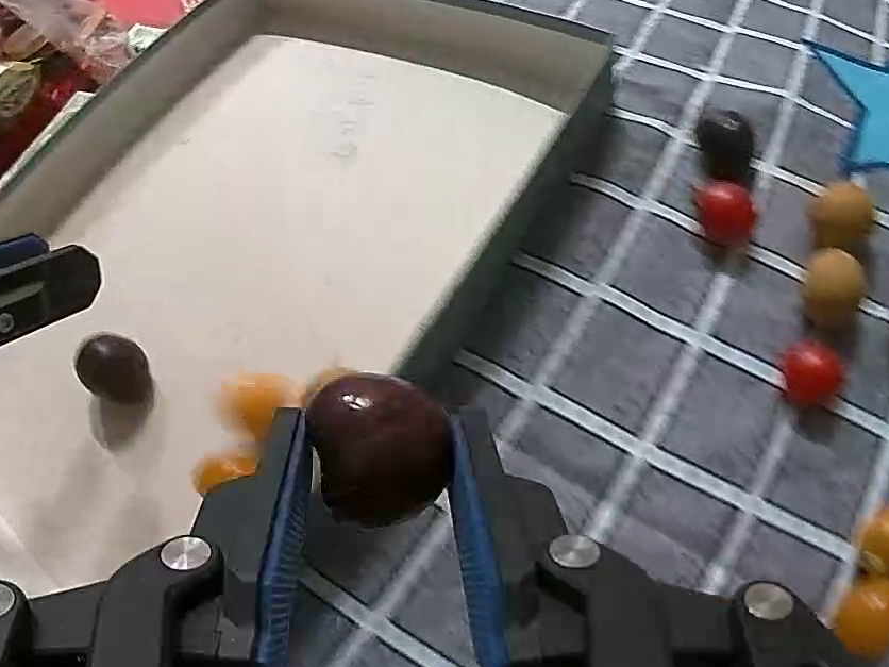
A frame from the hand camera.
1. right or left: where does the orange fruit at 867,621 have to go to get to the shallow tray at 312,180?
left
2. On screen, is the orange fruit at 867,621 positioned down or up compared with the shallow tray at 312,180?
down
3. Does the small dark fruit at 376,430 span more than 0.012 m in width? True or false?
true
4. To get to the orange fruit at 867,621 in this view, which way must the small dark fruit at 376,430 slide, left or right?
right
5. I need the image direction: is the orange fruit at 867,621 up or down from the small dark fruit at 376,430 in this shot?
down
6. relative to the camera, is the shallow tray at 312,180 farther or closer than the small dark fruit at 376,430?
farther
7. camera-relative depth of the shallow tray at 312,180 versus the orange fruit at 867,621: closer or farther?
farther
